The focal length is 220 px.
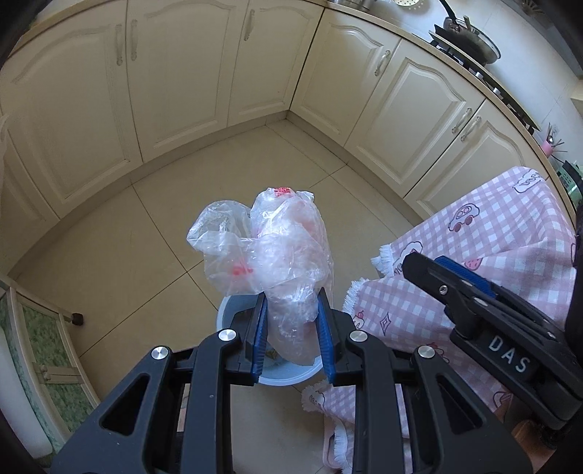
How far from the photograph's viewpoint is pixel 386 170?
3.306 feet

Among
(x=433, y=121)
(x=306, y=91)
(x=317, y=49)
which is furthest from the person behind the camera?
(x=306, y=91)

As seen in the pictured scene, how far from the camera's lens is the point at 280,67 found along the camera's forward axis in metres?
0.85

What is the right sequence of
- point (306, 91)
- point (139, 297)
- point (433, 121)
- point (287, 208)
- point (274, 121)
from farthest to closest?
point (274, 121) > point (306, 91) > point (433, 121) > point (139, 297) > point (287, 208)

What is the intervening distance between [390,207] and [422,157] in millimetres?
332

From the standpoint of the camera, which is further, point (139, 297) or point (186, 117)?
point (186, 117)

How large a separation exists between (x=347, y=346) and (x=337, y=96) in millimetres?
1154

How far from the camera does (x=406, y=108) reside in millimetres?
751

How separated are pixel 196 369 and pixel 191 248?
727mm

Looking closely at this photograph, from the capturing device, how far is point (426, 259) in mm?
115

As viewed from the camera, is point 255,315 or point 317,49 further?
point 317,49

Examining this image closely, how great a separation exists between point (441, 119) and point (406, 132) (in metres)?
0.18

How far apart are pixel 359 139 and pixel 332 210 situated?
40.4 cm

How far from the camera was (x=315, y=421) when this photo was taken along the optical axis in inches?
20.84

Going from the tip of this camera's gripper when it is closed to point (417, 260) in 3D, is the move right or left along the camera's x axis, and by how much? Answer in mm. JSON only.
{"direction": "right", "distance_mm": 76}

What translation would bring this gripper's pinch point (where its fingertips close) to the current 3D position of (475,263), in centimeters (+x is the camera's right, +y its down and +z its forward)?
(19.5, -0.7, 4.9)

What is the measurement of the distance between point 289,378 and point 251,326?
385 millimetres

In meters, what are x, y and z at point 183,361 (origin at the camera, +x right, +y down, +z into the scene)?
(-0.039, 0.045, 0.066)

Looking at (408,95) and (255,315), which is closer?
(255,315)

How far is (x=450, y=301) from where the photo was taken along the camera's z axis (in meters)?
0.09

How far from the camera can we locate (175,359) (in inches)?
2.59

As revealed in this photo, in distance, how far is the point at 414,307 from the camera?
0.24m

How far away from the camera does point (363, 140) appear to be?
1.00 m

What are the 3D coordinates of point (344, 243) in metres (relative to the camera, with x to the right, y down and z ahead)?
(0.213, 0.025, 0.898)

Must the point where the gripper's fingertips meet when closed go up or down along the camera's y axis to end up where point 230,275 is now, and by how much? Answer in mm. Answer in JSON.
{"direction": "up", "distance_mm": 18}

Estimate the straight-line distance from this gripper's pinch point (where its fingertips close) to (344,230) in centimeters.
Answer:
83.6

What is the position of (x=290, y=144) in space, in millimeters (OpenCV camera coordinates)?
(-4, -492, 1124)
